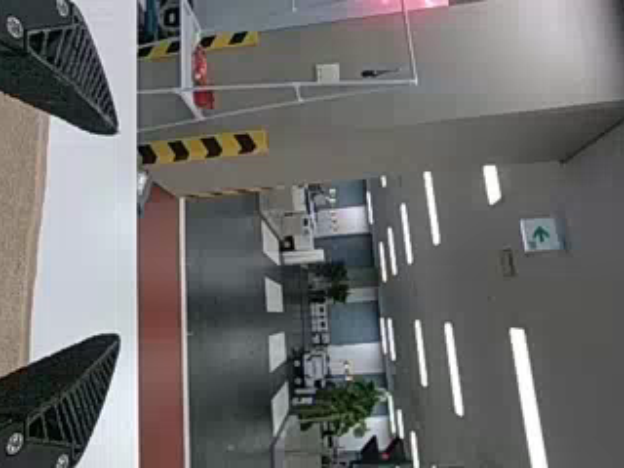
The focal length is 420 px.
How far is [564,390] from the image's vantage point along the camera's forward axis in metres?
3.211

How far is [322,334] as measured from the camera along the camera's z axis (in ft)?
38.324

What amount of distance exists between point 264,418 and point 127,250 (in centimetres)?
562.1

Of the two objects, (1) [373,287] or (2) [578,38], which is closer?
(2) [578,38]

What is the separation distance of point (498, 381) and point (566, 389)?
4.685 ft

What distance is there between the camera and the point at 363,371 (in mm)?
11526

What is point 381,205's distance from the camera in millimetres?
10676

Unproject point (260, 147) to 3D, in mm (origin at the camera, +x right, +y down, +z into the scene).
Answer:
(-283, -470, 2277)

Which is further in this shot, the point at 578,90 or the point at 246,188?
the point at 246,188

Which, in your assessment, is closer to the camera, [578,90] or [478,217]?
[578,90]

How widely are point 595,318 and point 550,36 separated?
1723 mm

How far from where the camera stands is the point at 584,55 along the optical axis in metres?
2.226

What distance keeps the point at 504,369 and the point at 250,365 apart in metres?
2.794

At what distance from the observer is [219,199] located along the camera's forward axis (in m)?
4.390

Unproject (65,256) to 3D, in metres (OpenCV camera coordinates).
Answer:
(-0.282, 0.026, 0.464)

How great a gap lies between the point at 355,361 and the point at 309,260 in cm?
372.3

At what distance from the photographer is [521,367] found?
12.627 ft

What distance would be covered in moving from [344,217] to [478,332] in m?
7.014

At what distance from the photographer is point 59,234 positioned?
0.456 m

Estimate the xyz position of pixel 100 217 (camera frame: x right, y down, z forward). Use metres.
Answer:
(-0.283, -0.022, 0.546)

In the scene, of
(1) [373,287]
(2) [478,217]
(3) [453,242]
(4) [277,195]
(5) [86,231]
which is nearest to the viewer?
(5) [86,231]

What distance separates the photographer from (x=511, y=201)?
3.811 meters

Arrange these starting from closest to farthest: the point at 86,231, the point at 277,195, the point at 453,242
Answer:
1. the point at 86,231
2. the point at 453,242
3. the point at 277,195
